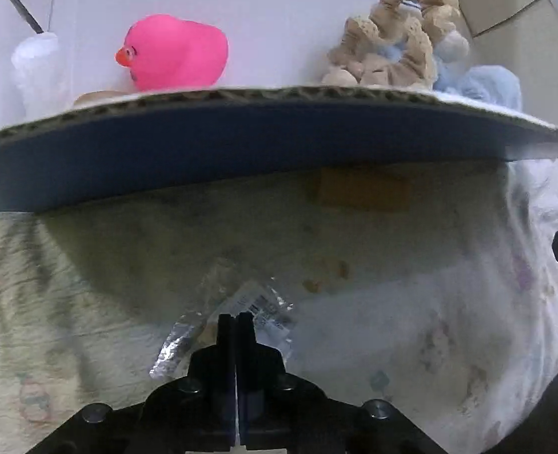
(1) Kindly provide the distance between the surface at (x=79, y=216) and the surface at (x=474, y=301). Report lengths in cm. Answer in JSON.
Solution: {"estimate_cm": 21.7}
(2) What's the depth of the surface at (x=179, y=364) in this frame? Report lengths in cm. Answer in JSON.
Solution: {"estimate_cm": 11.4}
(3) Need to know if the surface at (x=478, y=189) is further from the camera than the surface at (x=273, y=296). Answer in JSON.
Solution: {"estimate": true}
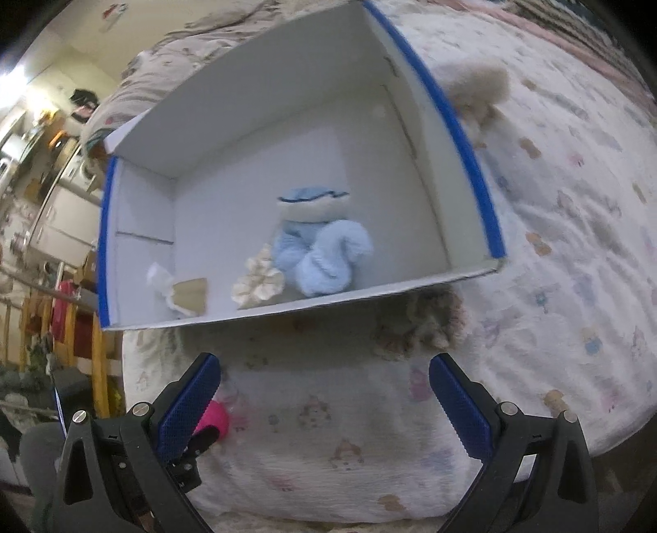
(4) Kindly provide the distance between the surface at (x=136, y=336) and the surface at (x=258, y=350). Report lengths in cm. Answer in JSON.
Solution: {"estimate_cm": 24.9}
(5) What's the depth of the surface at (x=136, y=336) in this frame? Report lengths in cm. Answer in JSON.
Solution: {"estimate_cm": 31.1}
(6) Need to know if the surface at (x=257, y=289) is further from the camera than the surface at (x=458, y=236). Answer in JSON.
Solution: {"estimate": true}
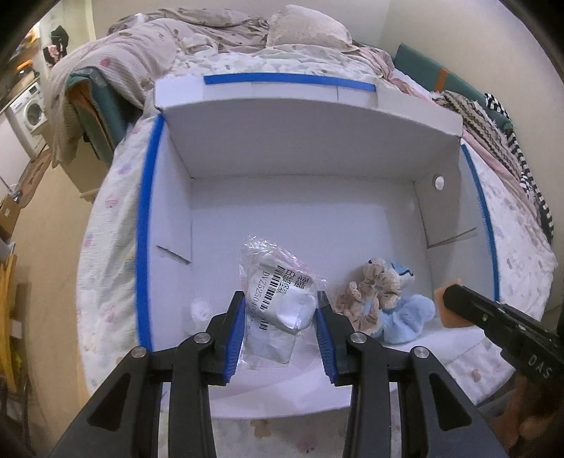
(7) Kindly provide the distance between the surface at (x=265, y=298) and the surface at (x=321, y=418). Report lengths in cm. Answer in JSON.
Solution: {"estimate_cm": 18.5}
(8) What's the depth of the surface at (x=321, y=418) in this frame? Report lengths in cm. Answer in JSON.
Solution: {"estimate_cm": 17.5}
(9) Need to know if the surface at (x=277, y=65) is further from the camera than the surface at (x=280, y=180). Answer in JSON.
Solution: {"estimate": true}
